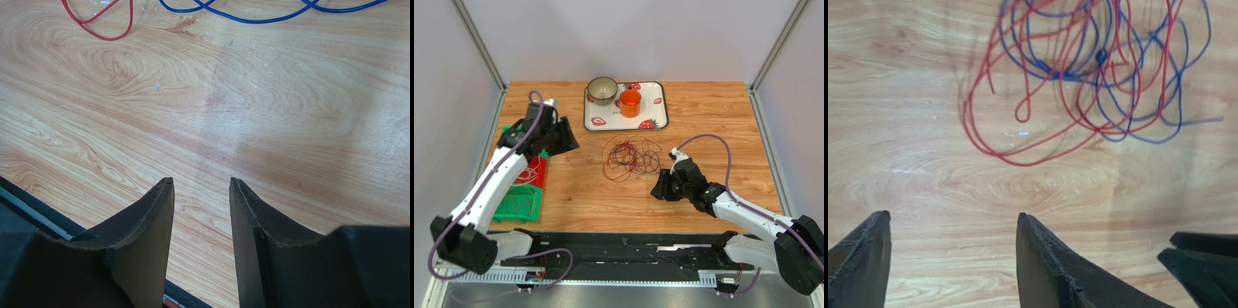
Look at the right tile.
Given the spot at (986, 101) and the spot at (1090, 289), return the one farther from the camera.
spot at (986, 101)
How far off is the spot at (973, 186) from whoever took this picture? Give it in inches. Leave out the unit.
14.4
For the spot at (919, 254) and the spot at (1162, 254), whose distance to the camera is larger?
spot at (1162, 254)
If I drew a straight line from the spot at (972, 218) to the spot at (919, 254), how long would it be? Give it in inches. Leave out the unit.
2.1
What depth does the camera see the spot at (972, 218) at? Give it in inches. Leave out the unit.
14.6
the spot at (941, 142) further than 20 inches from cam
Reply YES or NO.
NO
